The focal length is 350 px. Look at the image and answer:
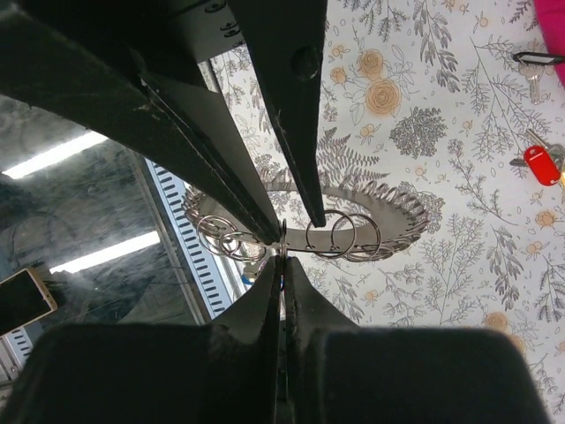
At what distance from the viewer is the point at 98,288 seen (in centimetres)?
53.0

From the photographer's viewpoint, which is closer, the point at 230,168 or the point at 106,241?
the point at 230,168

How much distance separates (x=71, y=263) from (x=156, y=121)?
0.543 metres

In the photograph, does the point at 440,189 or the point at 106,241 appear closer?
the point at 440,189

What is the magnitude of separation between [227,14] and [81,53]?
57mm

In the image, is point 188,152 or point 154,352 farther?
point 188,152

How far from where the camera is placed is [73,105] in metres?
0.072

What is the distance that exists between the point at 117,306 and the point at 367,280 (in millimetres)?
381

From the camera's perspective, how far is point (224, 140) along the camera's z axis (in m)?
0.116

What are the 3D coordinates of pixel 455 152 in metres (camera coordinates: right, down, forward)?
(0.198, -0.074, 0.402)

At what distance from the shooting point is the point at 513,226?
41.0cm

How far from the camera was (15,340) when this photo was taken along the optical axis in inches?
22.44

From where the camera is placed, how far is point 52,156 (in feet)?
1.611

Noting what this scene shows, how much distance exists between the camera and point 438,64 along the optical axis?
38.4cm

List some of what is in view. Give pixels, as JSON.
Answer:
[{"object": "silver split ring", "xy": [282, 237]}, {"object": "keyring", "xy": [388, 208]}, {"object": "black ring", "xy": [531, 58]}]

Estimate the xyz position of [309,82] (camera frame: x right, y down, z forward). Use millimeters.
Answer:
(6, -34, 87)

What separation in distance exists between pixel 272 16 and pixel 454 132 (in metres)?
0.388

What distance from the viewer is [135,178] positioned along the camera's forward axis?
0.477 metres
